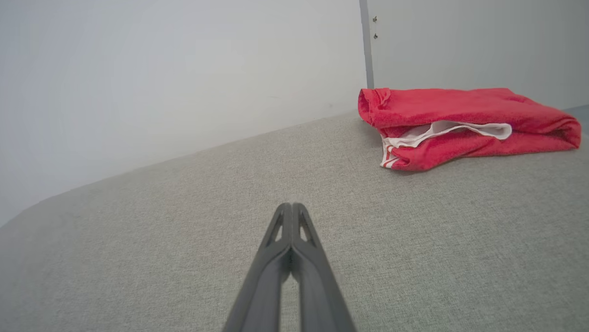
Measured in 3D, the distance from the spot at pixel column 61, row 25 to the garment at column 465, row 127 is 32.1 inches.
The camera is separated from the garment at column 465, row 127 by 10.3 inches.
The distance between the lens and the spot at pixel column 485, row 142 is 10.1 inches.
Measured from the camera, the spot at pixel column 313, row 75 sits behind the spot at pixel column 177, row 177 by 9.2 inches.
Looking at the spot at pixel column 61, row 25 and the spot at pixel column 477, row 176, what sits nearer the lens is the spot at pixel column 477, row 176.
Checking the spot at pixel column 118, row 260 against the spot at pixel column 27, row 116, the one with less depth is the spot at pixel column 118, row 260.
